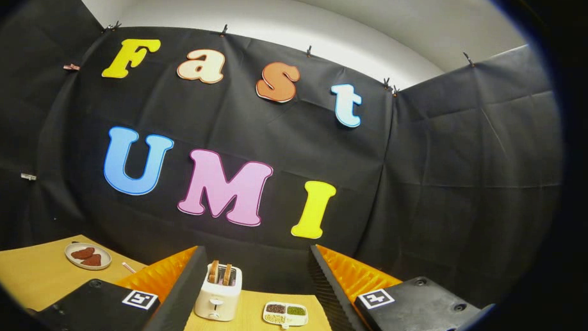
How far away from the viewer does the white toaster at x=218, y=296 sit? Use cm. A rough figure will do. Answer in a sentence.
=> The white toaster at x=218, y=296 sits 42 centimeters from the camera.
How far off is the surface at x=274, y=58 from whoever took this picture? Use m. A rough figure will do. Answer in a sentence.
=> From the viewpoint of this photo, the surface at x=274, y=58 is 0.95 meters away.
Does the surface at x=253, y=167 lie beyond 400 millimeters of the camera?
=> Yes.
